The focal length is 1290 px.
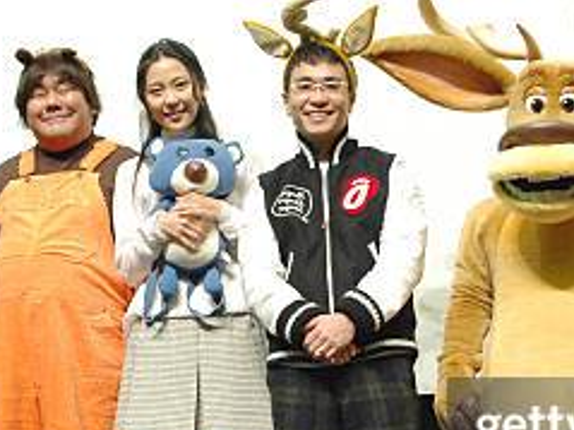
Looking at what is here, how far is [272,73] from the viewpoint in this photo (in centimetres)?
305

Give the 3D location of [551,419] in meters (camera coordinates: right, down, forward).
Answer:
(0.46, 0.35, 2.21)

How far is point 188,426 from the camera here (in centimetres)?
231

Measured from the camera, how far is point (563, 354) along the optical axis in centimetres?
224

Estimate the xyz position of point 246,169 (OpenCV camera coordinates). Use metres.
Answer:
(-0.08, -0.09, 2.53)

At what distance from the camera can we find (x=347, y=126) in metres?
2.42

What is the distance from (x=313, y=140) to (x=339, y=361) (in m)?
0.43

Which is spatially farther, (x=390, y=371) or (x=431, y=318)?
(x=431, y=318)

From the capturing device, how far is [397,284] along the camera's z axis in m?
2.24

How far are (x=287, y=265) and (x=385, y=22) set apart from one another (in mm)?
842

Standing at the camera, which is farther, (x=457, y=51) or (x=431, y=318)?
(x=431, y=318)

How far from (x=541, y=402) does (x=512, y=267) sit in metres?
0.26

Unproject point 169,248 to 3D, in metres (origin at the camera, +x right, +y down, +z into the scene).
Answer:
(-0.22, 0.06, 2.43)

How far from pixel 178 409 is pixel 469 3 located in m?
1.20

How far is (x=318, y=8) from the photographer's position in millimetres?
2997

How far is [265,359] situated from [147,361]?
219mm

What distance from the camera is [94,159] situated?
267 cm

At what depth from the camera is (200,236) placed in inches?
94.9

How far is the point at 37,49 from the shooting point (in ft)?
9.97

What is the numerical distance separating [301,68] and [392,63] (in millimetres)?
181
